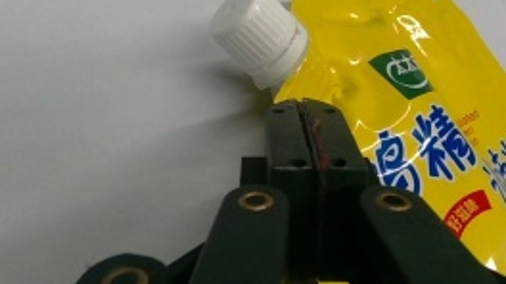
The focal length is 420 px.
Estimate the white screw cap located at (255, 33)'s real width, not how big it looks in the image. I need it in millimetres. 24 millimetres
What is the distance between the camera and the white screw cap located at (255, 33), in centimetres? 10 centimetres
